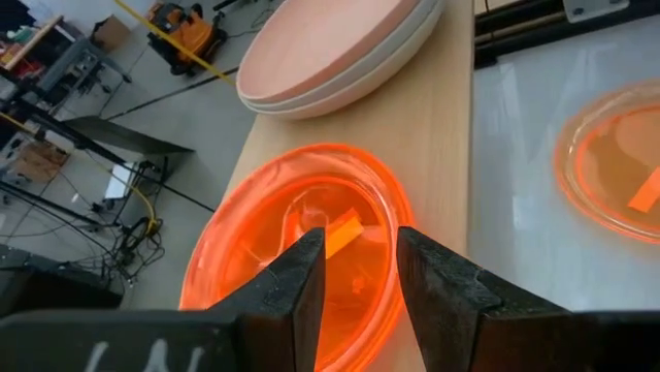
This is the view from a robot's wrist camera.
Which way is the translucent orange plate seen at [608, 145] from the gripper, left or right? right
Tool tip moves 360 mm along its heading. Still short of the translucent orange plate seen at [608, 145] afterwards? no
